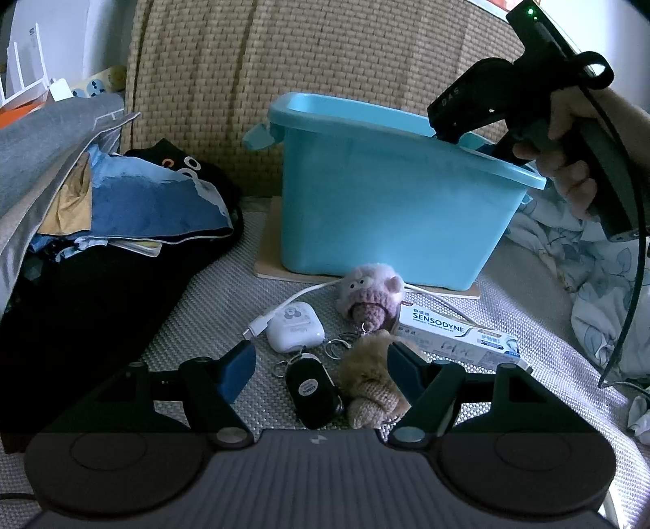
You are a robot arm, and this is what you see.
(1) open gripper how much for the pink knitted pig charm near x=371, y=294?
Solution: 5.1 centimetres
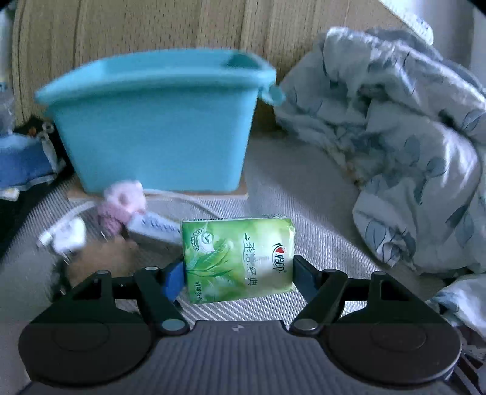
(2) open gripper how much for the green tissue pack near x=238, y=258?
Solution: 6.2 centimetres
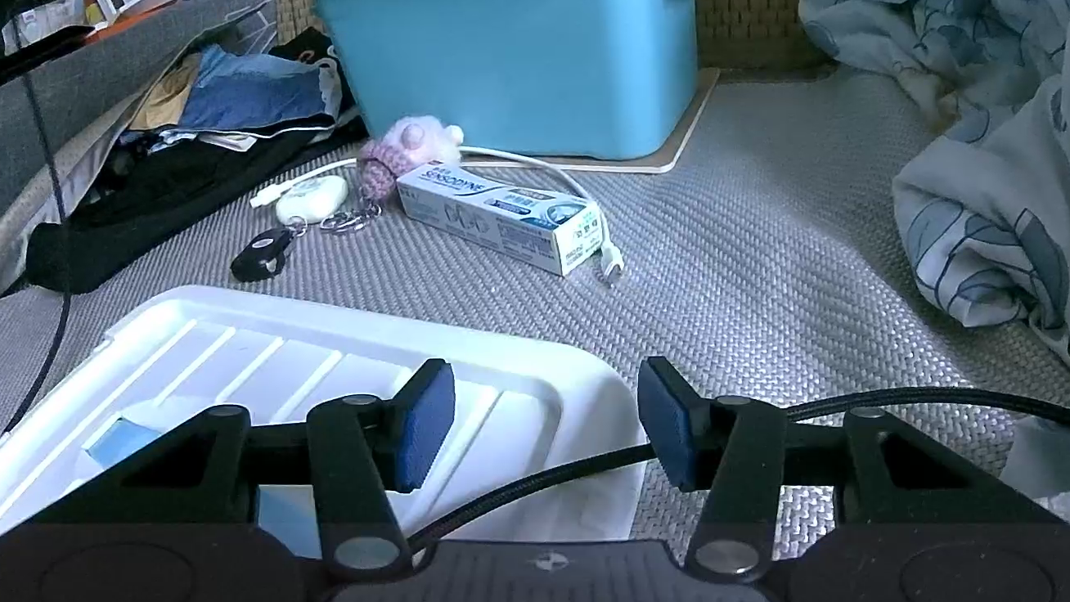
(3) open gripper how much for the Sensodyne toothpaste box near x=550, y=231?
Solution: 3.1 centimetres
